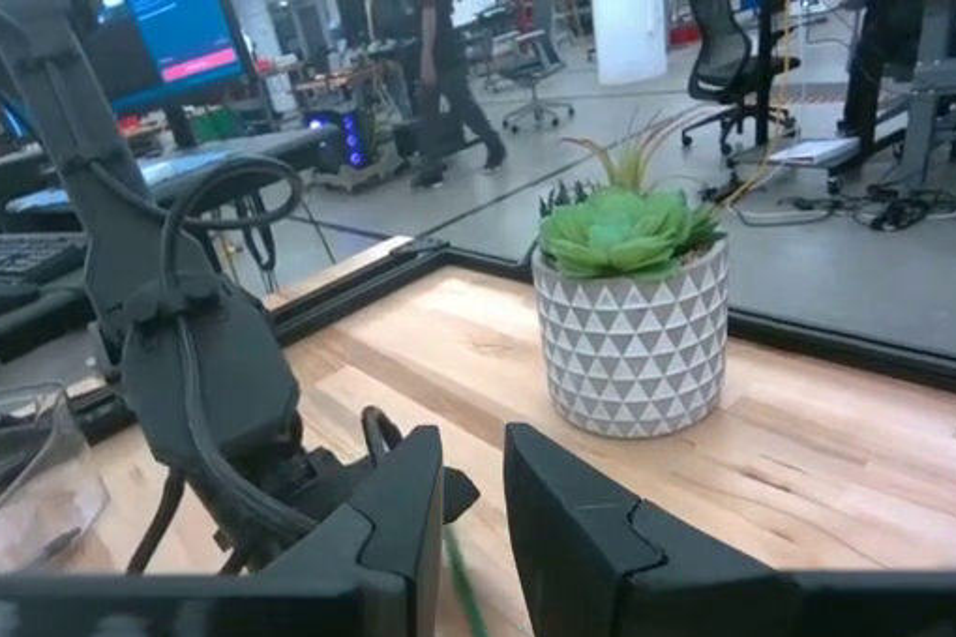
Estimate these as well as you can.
Tool tip moves 20 inches along its heading. Still short of the white patterned pot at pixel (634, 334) afterwards? Return JSON. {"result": false}
Identify whether the white patterned pot is left or right of the gripper in the image. Return JSON. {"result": "right"}
